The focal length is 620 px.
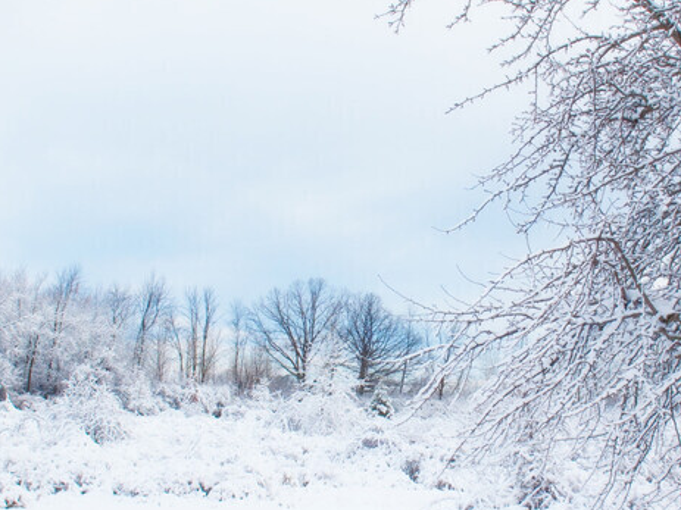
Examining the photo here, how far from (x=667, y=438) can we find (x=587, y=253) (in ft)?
7.14

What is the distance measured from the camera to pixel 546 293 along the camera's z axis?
405 cm

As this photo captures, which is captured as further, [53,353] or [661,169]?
[53,353]

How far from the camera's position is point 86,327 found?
42375 mm

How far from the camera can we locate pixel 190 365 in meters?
60.7

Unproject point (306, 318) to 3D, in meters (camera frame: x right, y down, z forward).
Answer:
(-2.13, 4.67, 47.69)

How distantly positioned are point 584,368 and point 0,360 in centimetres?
3994

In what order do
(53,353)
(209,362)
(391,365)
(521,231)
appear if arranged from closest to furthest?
1. (391,365)
2. (521,231)
3. (53,353)
4. (209,362)

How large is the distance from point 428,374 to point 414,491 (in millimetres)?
11905

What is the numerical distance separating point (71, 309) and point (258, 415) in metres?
23.4

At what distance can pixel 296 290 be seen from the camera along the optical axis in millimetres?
49759

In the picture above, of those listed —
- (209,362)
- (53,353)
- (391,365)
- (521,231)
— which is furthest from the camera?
(209,362)

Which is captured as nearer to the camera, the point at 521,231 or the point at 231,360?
the point at 521,231

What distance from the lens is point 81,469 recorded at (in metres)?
16.0

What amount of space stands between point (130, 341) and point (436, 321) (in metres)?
51.3

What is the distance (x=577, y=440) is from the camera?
12.2 ft

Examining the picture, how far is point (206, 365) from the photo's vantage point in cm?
6138

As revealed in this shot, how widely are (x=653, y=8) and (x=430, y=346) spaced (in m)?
2.52

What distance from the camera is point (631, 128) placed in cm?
429

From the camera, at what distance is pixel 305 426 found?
24.0 m

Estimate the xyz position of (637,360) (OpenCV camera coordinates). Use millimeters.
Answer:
(1823, 648, 3586)

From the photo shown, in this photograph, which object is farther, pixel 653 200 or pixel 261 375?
pixel 261 375

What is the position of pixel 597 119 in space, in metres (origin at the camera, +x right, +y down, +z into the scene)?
(1.84, -0.96, 4.14)
